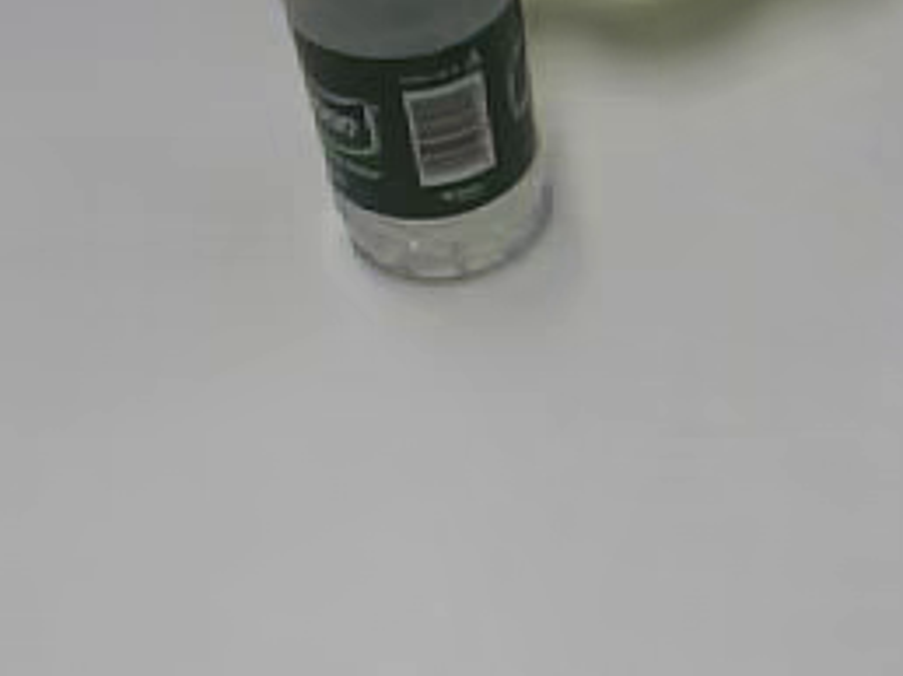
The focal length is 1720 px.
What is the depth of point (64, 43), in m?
0.553
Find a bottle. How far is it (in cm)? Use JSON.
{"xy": [418, 26], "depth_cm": 41.8}
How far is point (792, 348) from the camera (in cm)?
46.2
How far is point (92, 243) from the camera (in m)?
0.498
